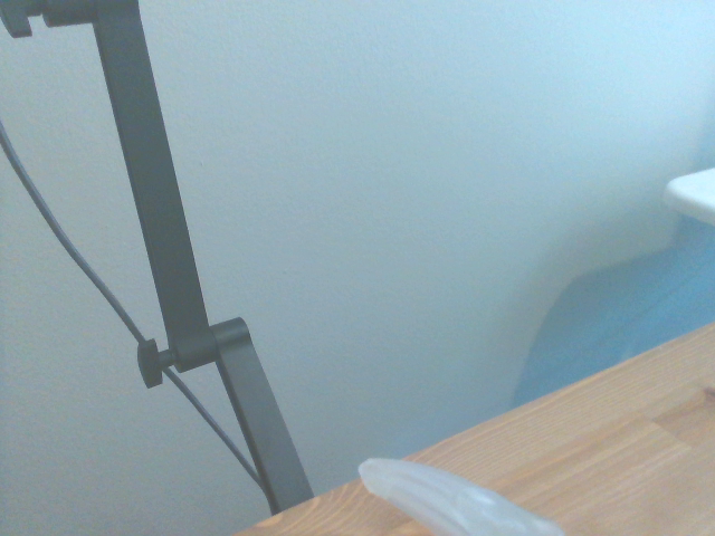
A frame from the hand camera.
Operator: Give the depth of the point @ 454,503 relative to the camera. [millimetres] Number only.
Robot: 373
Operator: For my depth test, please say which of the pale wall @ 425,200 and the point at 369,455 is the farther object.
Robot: point at 369,455
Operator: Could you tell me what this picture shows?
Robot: A dark jointed arm with a cable stands against a pale wall behind the edge of a wooden tabletop, with a translucent whitish piece poking in at the bottom and a white edge at the right.
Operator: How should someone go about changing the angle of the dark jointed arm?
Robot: Loosen the knob, then support the arm.
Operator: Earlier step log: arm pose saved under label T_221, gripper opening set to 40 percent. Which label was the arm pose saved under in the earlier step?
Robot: The arm pose was saved under the label T_221.
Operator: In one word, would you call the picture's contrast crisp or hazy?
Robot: Hazy
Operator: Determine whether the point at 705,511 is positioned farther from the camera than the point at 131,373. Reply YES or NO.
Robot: NO
